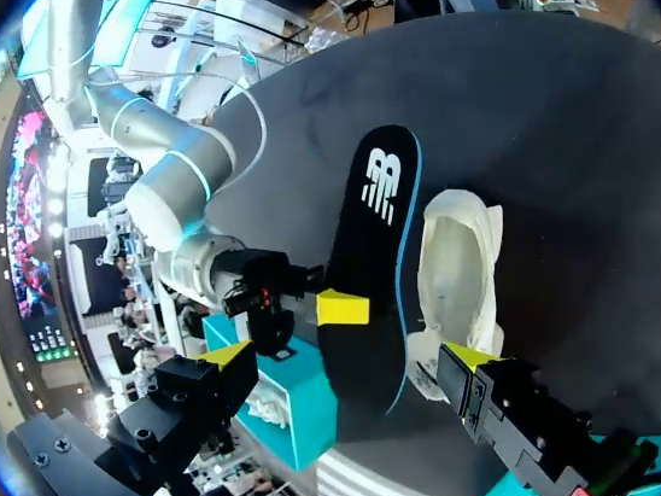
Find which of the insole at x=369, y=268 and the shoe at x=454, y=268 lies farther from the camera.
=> The shoe
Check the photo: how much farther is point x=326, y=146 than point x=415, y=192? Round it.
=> 0.28 metres
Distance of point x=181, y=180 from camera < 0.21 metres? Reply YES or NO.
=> NO
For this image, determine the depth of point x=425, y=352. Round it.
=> 0.23 metres
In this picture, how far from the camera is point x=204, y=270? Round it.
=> 0.28 metres
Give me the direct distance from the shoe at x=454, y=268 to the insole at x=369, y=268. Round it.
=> 0.16 metres
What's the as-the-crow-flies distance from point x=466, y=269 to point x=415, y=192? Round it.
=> 0.17 metres
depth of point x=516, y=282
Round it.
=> 0.26 metres
